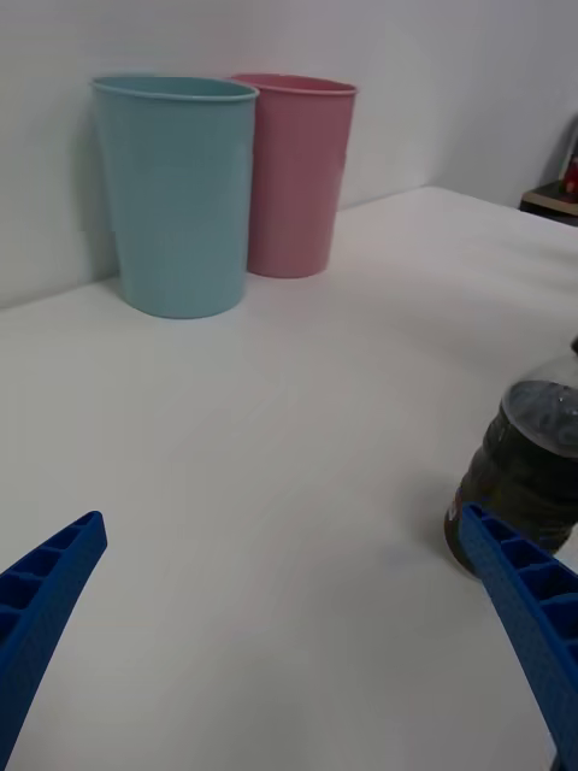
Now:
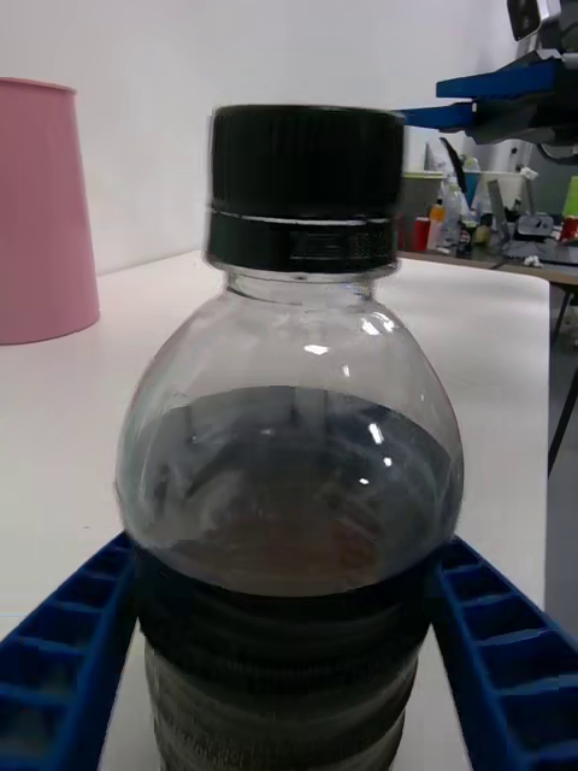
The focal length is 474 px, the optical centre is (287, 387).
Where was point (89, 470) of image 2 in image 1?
[364, 385]
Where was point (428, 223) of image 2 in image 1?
out of view
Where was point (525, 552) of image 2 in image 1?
out of view
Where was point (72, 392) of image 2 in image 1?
[334, 326]
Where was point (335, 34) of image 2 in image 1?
out of view
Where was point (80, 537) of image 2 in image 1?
[372, 424]
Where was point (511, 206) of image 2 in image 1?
out of view
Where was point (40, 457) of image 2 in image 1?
[331, 370]
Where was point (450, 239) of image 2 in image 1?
out of view
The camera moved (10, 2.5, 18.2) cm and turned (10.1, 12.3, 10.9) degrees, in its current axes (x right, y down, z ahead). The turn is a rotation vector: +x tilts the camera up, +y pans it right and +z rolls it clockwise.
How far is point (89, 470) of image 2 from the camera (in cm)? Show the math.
Same point in image 1: (364, 385)
Lens distortion: small
With the camera's turn undone = (364, 385) rotated by (-10.1, -12.3, -10.9) degrees = (268, 464)
Disparity in x = 268 − 89 = 179 px
Pixels from centre = 268 − 287 = -19 px
Depth = (focal length × move right − pixels from centre × move ahead) / disparity = (474 × 10 − (-19) × 18.2) / 179 = (4740 − (-345.8)) / 179 = 5085.8 / 179 = 28.4 cm
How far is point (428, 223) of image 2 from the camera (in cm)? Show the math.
Same point in image 1: out of view, so can't triangulate
Depth by eye ≈ 167.1 cm
